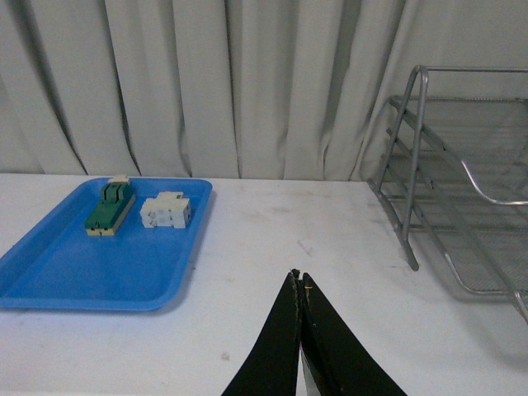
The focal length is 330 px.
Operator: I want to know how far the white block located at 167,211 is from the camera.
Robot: 54.4 cm
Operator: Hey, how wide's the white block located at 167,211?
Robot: 8.1 cm
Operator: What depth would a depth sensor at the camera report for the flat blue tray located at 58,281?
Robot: 45.7 cm
